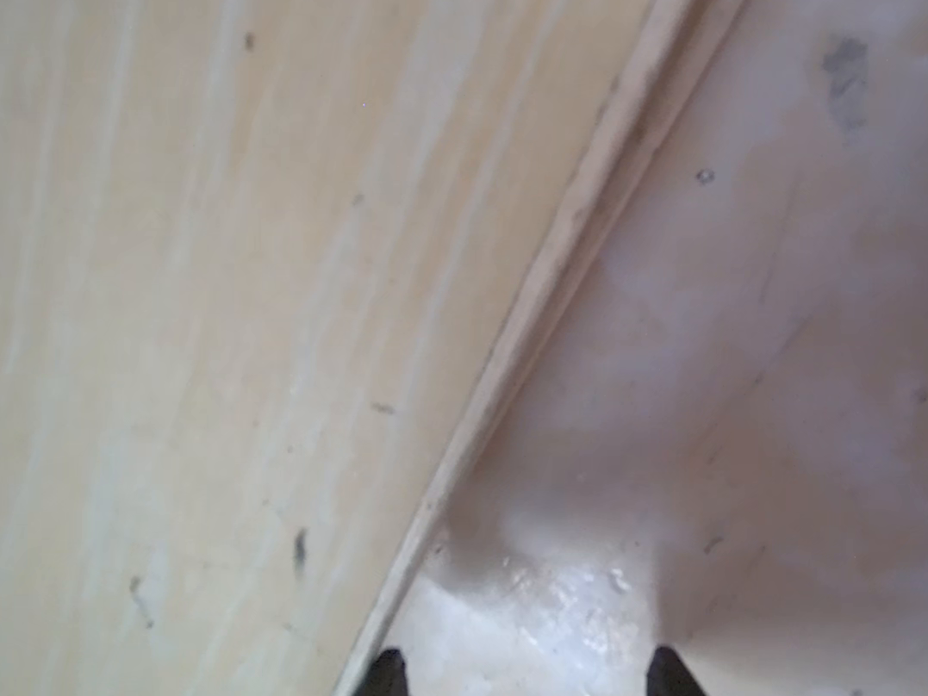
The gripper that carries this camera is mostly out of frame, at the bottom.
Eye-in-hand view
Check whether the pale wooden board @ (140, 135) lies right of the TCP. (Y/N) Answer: N.
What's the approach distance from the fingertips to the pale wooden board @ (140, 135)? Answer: ~3.5cm.
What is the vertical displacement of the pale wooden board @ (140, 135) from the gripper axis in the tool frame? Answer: 7.6cm up.
